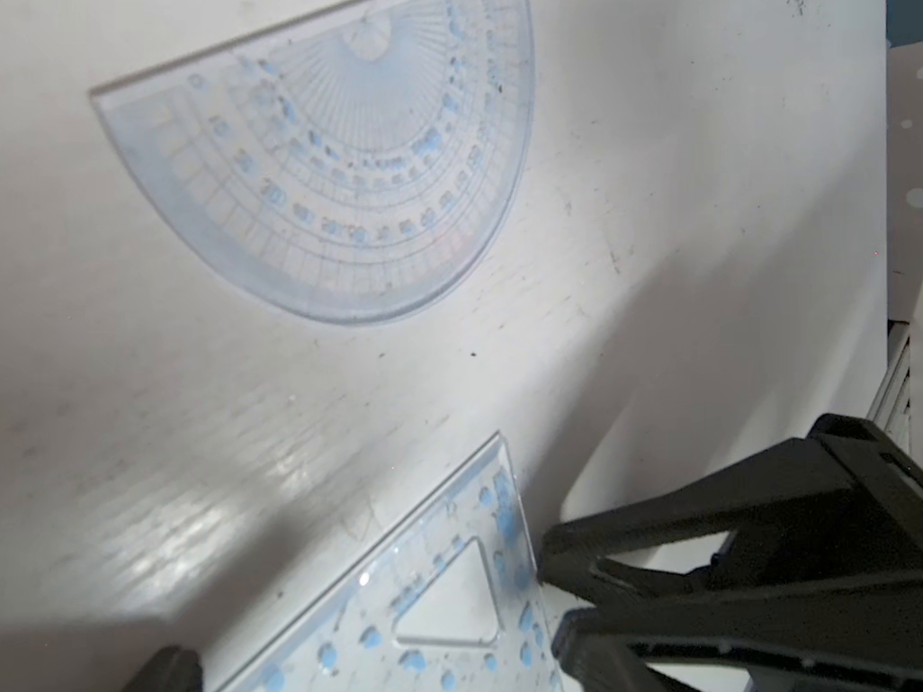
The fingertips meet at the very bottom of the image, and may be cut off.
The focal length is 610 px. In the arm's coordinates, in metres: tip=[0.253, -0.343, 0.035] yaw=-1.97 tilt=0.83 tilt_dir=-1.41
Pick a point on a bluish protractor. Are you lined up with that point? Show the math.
Bluish protractor: at (322, 148)
Where the gripper would land if it went straight down: (302, 607)
Gap right in the image ~ 0.004 m
Gap up in the image ~ 0.080 m
Image right, in the arm's axes = (cos(yaw), sin(yaw)) = (cos(-1.97), sin(-1.97)) = (-0.389, -0.921)
Image up, in the arm's axes = (-sin(yaw), cos(yaw)) = (0.921, -0.389)
Move = gap right * image right + gap up * image up = 0.004 * (-0.389, -0.921) + 0.080 * (0.921, -0.389) = (0.072, -0.035) m
Goal = tip + move = (0.253, -0.343) + (0.072, -0.035) = (0.325, -0.378) m
Distance to move = sqrt(0.072**2 + (-0.035)**2) = 0.080 m
Lined up (within 0.02 m)? 0.080 >= 0.02, so no
